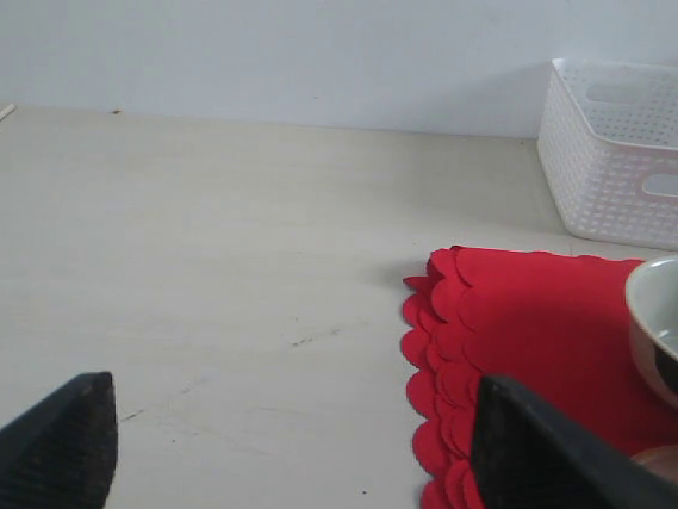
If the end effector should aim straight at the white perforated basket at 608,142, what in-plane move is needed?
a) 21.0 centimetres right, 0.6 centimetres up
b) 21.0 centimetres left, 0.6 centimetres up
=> a
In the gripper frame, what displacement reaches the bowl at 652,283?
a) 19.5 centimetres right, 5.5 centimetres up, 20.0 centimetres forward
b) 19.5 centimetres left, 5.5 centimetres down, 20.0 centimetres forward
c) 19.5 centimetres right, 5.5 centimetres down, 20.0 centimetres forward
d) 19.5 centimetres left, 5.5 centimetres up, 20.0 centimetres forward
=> c
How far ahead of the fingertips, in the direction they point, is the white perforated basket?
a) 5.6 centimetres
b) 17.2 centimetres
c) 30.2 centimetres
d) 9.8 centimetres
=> c
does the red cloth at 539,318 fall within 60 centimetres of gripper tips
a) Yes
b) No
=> a
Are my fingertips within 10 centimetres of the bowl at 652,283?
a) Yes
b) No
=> b
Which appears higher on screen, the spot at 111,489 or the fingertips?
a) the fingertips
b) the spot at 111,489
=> a
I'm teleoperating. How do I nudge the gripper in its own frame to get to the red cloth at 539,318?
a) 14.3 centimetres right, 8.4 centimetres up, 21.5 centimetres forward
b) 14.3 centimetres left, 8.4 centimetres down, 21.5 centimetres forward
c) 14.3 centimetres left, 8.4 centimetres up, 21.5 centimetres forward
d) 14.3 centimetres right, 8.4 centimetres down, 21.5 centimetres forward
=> d
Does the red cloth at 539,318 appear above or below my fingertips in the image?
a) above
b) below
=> a
